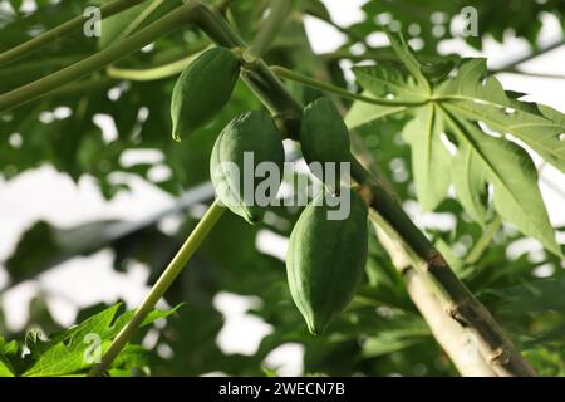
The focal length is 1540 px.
Operator: Along the viewing direction, how far away is the unripe papaya seen at (327,260) (metres)?
Robot: 1.52m
Operator: closer one? the palmate leaf seen at (467,138) / the surface at (181,112)
Robot: The surface at (181,112)
Operator: The palmate leaf seen at (467,138) and the unripe papaya seen at (327,260): distance (metres)?
Robot: 0.47m
Operator: Tell me the distance from the viewpoint to the surface at (147,9). [metres]
Robot: 1.89m
Operator: the surface at (496,279) further than 4.5m from cam
Robot: No
Operator: what is distance of the surface at (333,287) to the camera
[metres]
Robot: 1.52m
